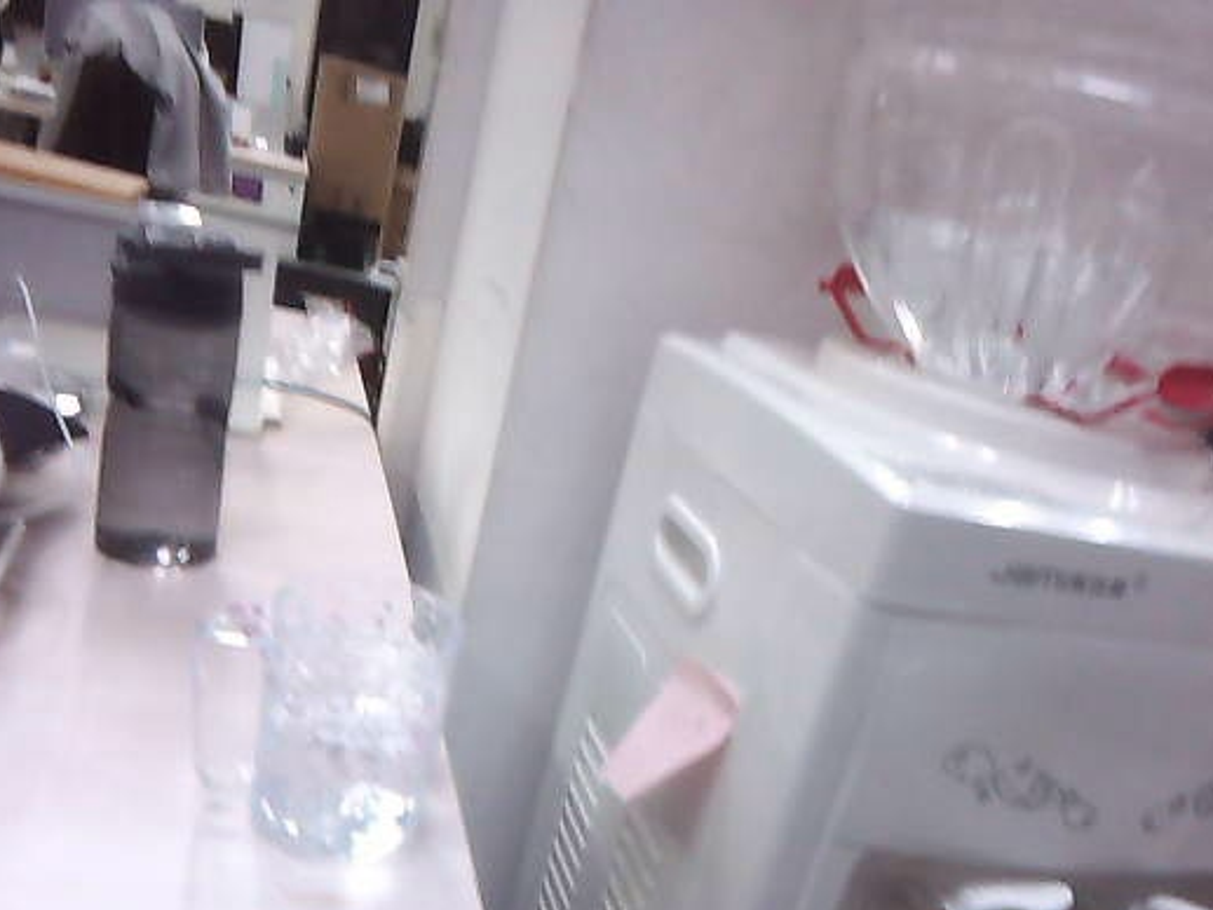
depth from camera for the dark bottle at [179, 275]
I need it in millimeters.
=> ~584 millimeters
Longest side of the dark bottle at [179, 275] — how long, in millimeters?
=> ~197 millimeters
